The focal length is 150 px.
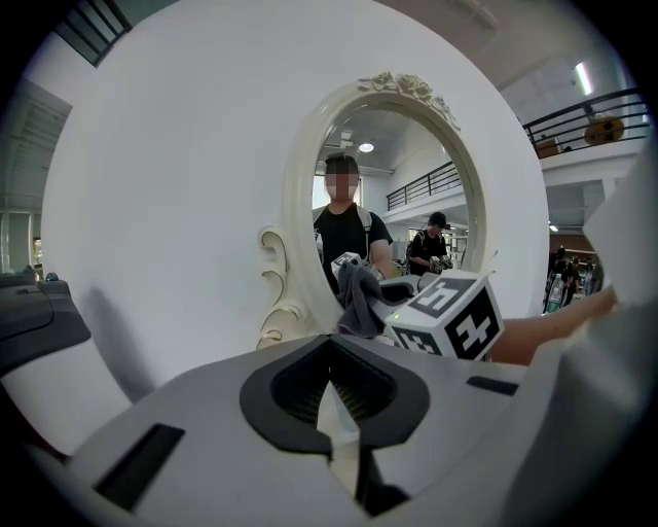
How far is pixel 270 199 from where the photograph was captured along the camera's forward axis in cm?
23.5

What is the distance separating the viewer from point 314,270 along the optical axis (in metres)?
0.244

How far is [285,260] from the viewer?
239 millimetres

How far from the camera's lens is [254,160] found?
0.221 m

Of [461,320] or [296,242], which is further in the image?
[296,242]

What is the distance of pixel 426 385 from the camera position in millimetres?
46

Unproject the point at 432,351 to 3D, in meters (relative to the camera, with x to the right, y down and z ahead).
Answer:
(0.084, 0.073, 0.101)

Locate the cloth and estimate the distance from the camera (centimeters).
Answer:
(356, 300), 23.4 centimeters

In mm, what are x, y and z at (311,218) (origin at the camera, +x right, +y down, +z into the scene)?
(-26, -66, 237)

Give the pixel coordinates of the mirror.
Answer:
(299, 207)

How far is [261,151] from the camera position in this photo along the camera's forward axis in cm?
22.0

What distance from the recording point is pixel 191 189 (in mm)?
207

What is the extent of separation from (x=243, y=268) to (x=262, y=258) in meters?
0.039

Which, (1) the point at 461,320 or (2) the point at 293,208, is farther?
(2) the point at 293,208

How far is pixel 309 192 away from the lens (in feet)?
0.763

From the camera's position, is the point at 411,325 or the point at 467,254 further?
the point at 467,254

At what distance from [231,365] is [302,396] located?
0.044 meters

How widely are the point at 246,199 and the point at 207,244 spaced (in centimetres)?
10.4

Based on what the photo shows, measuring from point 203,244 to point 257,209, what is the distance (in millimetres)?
116
